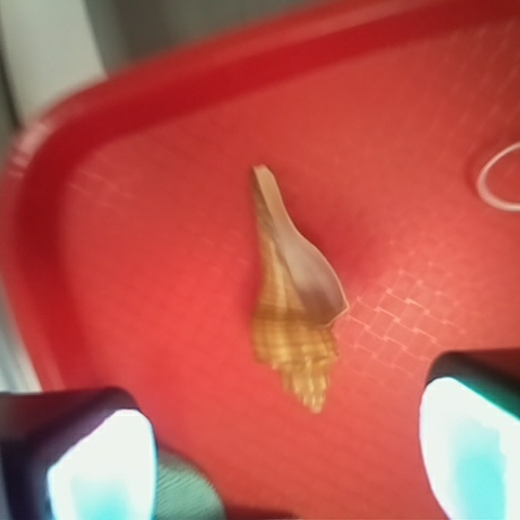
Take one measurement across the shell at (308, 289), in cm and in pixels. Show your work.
True size ~ 2.6 cm
Edge pixels: (259, 289), (341, 289)
Apparent size = 341 - 259 = 82 px
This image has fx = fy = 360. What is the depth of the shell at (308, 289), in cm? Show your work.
Depth = focal length * true size / apparent size = 360 * 2.6 / 82 = 11.4 cm
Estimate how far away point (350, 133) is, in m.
0.125
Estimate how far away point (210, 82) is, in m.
0.118
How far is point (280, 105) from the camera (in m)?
0.125
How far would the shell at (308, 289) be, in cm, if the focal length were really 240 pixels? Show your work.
Depth = focal length * true size / apparent size = 240 * 2.6 / 82 = 7.6 cm
